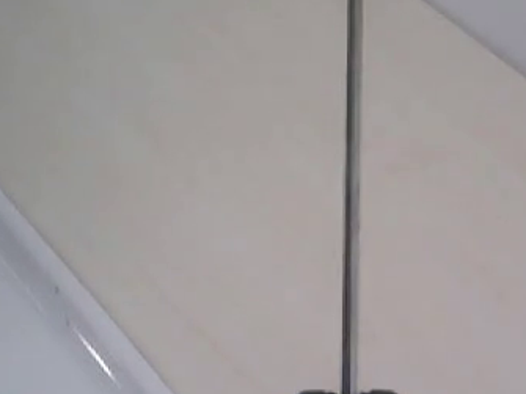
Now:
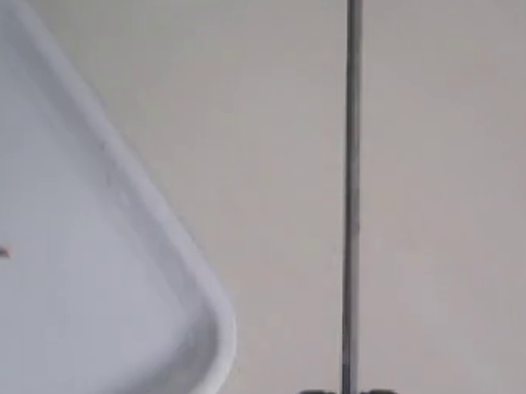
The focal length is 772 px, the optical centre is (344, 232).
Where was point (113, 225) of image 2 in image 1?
[76, 368]
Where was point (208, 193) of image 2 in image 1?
[166, 321]
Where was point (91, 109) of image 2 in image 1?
[44, 256]
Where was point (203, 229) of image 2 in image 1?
[165, 358]
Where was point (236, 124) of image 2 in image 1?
[187, 249]
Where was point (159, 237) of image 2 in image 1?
[121, 374]
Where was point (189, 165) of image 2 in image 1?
[145, 296]
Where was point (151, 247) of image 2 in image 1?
[115, 384]
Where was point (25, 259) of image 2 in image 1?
out of view
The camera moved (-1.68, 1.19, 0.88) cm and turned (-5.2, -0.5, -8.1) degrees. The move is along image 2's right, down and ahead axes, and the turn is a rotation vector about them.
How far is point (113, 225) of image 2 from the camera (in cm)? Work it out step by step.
Match in image 1: (76, 368)
Lens distortion: small
Corrected for the turn = (76, 368) rotated by (5.2, 0.5, 8.1) degrees = (75, 259)
Parallax in x = 75 − 113 = -38 px
Pixels from centre = 75 − 344 = -269 px
Depth = (focal length × move right − pixels from centre × move ahead) / parallax = (772 × (-1.68) − (-269) × 0.88) / (-38) = (-1296.96 − (-236.72)) / (-38) = -1060.24 / (-38) = 27.9 cm
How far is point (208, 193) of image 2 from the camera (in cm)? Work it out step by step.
Match in image 1: (166, 321)
Lens distortion: small
Corrected for the turn = (166, 321) rotated by (5.2, 0.5, 8.1) degrees = (168, 225)
Parallax in x = 168 − 208 = -40 px
Pixels from centre = 168 − 344 = -176 px
Depth = (focal length × move right − pixels from centre × move ahead) / parallax = (772 × (-1.68) − (-176) × 0.88) / (-40) = (-1296.96 − (-154.88)) / (-40) = -1142.08 / (-40) = 28.6 cm
